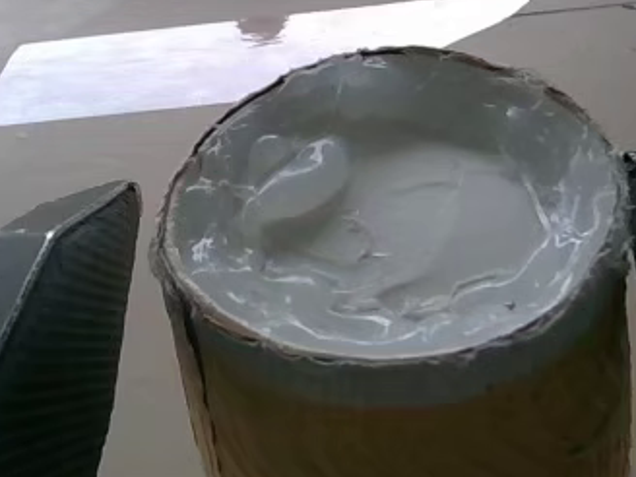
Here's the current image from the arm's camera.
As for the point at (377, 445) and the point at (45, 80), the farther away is the point at (45, 80).
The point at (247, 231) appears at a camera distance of 3.3 inches.
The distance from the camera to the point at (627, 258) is 3.0 inches.
